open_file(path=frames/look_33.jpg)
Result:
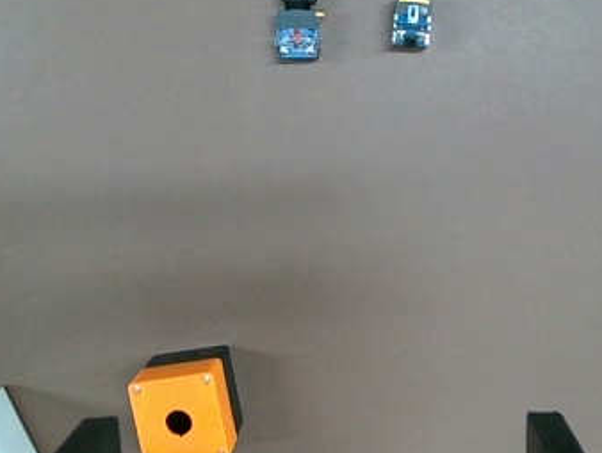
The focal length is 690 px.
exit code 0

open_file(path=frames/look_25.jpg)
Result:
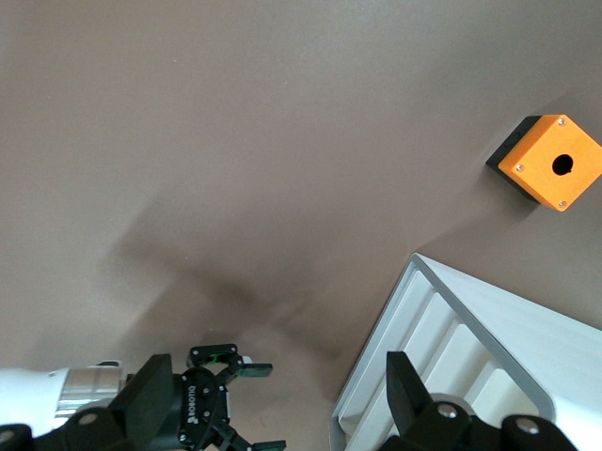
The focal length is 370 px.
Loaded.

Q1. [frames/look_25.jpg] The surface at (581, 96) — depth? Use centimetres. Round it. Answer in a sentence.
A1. The distance from the camera to the surface at (581, 96) is 41 cm.

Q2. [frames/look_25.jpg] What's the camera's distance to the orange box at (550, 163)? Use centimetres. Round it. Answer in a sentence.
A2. The depth of the orange box at (550, 163) is 38 cm.

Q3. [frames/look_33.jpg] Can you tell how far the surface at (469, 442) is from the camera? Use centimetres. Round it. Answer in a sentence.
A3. Relative to the camera, the surface at (469, 442) sits at a depth of 63 cm.

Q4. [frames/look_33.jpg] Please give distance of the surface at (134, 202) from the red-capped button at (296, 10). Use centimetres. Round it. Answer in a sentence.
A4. A string stretched from the surface at (134, 202) to the red-capped button at (296, 10) would measure 22 cm.

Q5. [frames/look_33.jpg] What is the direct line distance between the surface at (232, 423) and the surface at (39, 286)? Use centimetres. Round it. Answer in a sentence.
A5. The estimated distance from the surface at (39, 286) to the surface at (232, 423) is 21 cm.

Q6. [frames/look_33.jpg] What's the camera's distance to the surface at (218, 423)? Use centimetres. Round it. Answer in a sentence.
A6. The picture puts the surface at (218, 423) at a depth of 58 cm.

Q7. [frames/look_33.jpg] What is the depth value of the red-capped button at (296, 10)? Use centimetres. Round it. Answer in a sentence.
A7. The red-capped button at (296, 10) has a depth from the camera of 55 cm.

